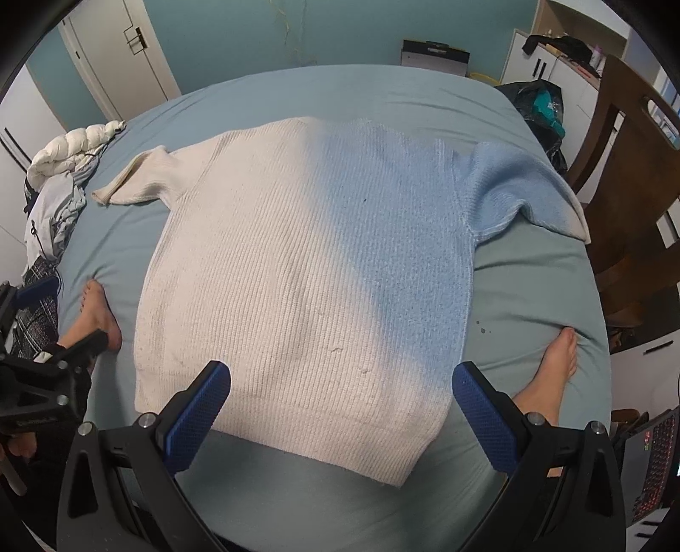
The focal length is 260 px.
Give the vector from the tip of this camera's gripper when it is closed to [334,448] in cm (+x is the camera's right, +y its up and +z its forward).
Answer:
(-0.8, -17.8, 17.8)

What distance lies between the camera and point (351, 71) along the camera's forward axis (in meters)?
0.668

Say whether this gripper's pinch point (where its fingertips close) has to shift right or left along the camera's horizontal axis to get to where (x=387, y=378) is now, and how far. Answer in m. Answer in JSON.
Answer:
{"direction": "right", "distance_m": 0.064}

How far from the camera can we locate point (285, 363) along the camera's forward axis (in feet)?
1.138

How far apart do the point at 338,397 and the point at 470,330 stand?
0.714 ft

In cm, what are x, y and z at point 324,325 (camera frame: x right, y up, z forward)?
(-2.0, -5.0, 36.5)

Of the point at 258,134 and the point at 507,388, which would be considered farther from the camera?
the point at 258,134

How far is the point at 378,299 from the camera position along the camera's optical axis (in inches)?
14.76

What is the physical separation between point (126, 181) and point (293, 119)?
52.7 centimetres

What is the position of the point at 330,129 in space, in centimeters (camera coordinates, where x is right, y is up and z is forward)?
(-1.9, 36.8, 52.3)

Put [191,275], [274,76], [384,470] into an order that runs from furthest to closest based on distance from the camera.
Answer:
[274,76]
[191,275]
[384,470]

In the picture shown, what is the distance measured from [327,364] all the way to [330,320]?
0.203 feet

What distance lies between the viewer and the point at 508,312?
0.359 meters

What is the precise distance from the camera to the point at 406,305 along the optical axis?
372mm

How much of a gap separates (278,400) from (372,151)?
49.4 cm

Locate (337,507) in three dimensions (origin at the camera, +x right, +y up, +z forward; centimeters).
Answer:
(-0.3, -31.0, 27.6)

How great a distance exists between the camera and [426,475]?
0.287 metres

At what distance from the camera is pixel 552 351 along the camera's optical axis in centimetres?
31.7

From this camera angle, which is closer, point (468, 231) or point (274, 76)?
point (468, 231)

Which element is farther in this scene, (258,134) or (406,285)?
(258,134)

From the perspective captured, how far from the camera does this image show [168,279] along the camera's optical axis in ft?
1.309

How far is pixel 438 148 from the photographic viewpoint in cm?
48.7

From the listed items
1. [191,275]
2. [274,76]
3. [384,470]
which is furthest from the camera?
[274,76]

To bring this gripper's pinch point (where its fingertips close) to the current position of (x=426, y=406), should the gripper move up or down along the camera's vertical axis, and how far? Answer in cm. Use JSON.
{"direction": "down", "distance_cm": 12.4}

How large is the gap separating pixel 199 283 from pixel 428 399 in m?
0.398

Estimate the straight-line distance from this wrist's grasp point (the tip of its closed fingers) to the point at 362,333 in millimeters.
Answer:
233

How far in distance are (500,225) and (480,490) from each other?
0.451 metres
